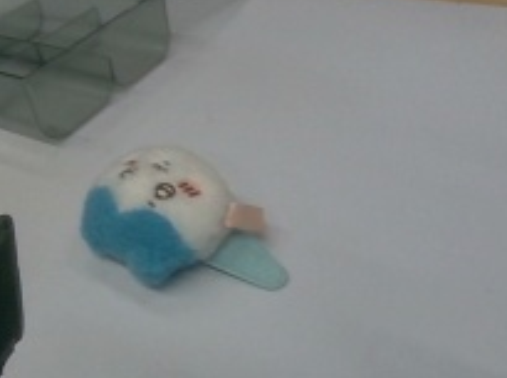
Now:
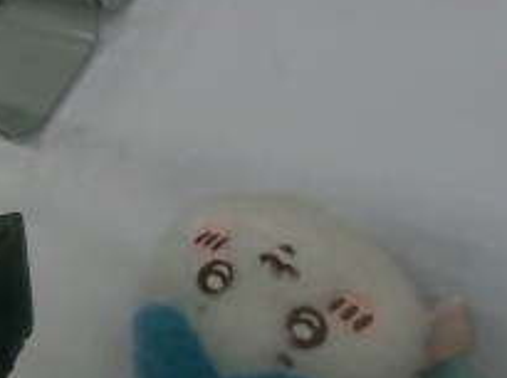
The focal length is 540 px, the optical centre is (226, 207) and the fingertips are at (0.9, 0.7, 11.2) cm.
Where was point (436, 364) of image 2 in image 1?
[236, 229]
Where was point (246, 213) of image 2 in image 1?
[152, 150]
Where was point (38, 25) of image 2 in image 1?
[73, 88]
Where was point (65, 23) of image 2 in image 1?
[91, 88]
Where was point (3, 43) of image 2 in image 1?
[52, 94]
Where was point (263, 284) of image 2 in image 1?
[149, 173]
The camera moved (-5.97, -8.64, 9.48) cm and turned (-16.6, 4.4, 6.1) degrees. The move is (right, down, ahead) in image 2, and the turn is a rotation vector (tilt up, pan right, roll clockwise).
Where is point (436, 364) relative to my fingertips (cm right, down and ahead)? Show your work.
In image 1: (236, 229)
Lens distortion: small
Without the rotation = (236, 229) rotated by (16.6, -4.4, -6.1) degrees = (188, 71)
Disparity in y = 71 − 364 = -293 px
Pixels from centre = 71 − 207 = -136 px
Depth = (focal length × move down − pixels from centre × move ahead) / disparity = (540 × (-8.64) − (-136) × 9.48) / (-293) = (-4665.6 − (-1289.28)) / (-293) = -3376.32 / (-293) = 11.5 cm
Right of the camera = (x − centre x) × depth / focal length = (436 − 226) × 11.5 / 540 = 4.5 cm
Down from the camera = (y − centre y) × depth / focal length = (364 − 207) × 11.5 / 540 = 3.3 cm
From the fingertips = (right, down, depth) − fingertips = (4.5, 3.3, 11.5) − (0.9, 0.7, 11.2) = (3.6, 2.6, 0.3) cm
Between the fingers? no
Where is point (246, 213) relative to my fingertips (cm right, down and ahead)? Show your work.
In image 1: (152, 150)
Lens distortion: small
Without the rotation = (152, 150) rotated by (16.6, -4.4, -6.1) degrees = (87, -8)
Disparity in y = -8 − 213 = -221 px
Pixels from centre = -8 − 207 = -215 px
Depth = (focal length × move down − pixels from centre × move ahead) / disparity = (540 × (-8.64) − (-215) × 9.48) / (-221) = (-4665.6 − (-2038.2)) / (-221) = -2627.4 / (-221) = 11.9 cm
Right of the camera = (x − centre x) × depth / focal length = (246 − 226) × 11.9 / 540 = 0.4 cm
Down from the camera = (y − centre y) × depth / focal length = (213 − 207) × 11.9 / 540 = 0.1 cm
From the fingertips = (right, down, depth) − fingertips = (0.4, 0.1, 11.9) − (0.9, 0.7, 11.2) = (-0.5, -0.6, 0.7) cm
Between the fingers? maybe
